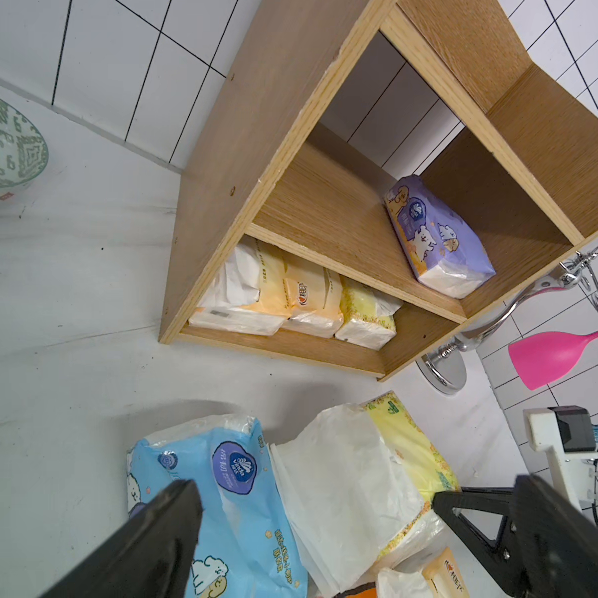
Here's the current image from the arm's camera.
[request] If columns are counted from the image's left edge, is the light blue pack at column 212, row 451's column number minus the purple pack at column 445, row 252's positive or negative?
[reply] negative
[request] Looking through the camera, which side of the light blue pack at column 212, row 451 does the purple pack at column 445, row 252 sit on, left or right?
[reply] right
